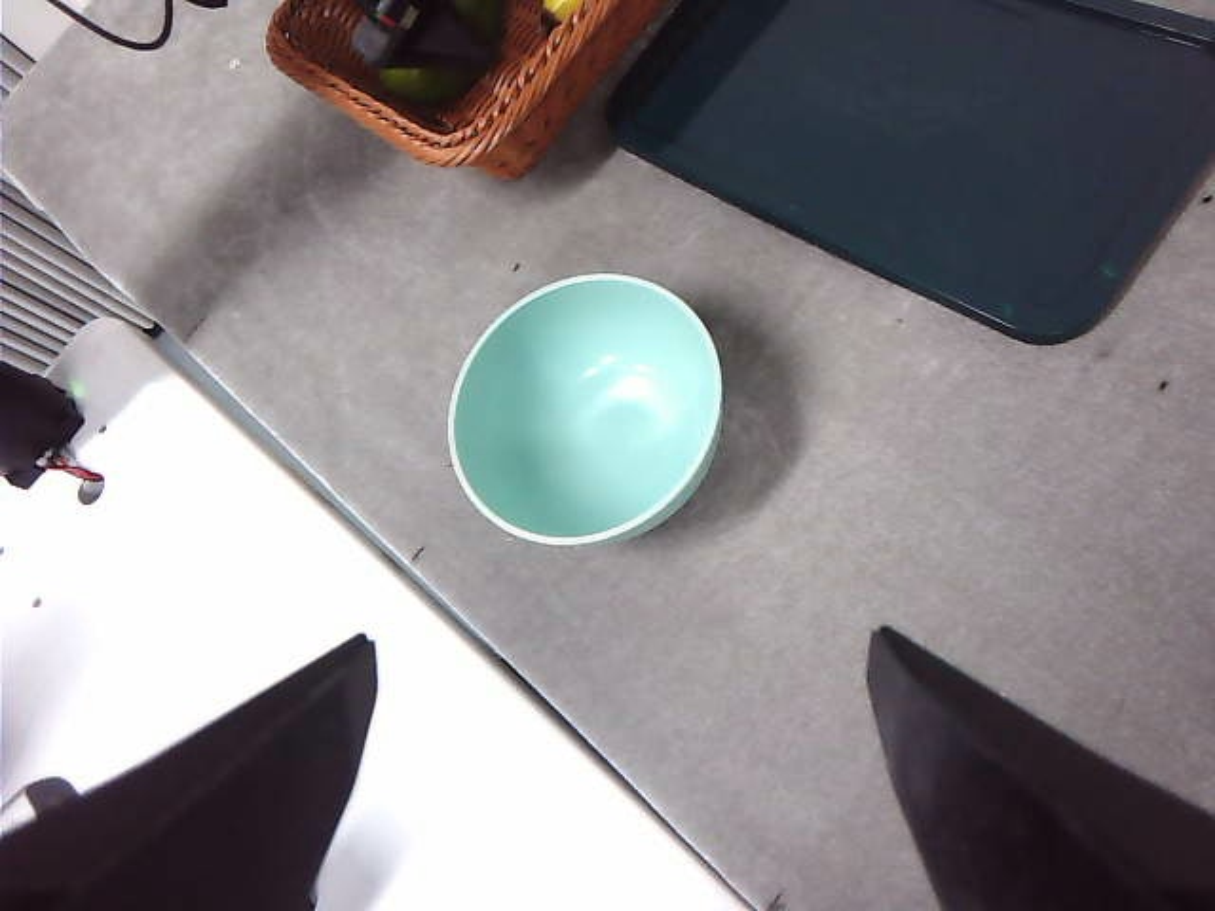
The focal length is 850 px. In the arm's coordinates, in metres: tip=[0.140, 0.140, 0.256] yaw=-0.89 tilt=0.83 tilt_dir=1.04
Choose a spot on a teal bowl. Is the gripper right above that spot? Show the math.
Teal bowl: pixel (585, 410)
Where the gripper would land: (840, 757)
Gap right in the image ≈ -0.102 m
Gap up in the image ≈ 0.154 m
Image right, in the arm's axes = (cos(yaw), sin(yaw)) = (cos(-0.89), sin(-0.89)) = (0.629, -0.777)
Image up, in the arm's axes = (-sin(yaw), cos(yaw)) = (0.777, 0.629)
Move = gap right * image right + gap up * image up = -0.102 * (0.629, -0.777) + 0.154 * (0.777, 0.629) = (0.056, 0.176) m
New position = tip + move = (0.140, 0.140) + (0.056, 0.176) = (0.196, 0.316) m
Length of the move = sqrt(0.056^2 + 0.176^2) = 0.185 m
Lined up (within 0.02 m)? 0.185 >= 0.02, so no
